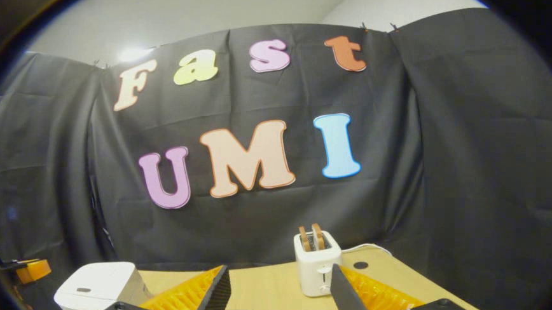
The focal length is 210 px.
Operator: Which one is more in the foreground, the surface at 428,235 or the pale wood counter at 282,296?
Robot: the pale wood counter at 282,296
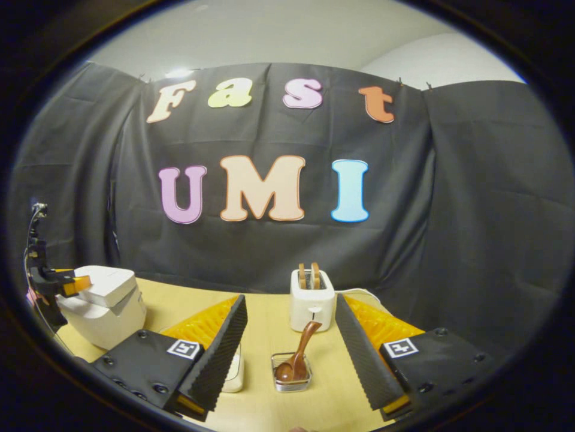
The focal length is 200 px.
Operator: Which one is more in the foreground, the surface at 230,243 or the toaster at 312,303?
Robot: the toaster at 312,303
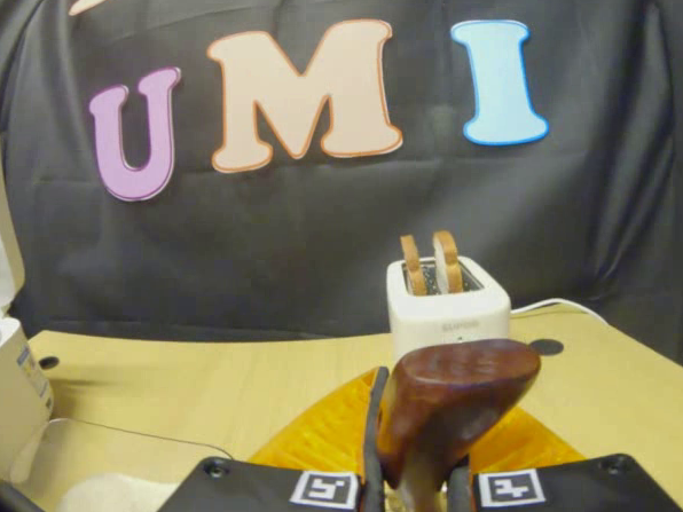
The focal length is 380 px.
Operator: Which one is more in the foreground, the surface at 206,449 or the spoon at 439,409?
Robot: the spoon at 439,409
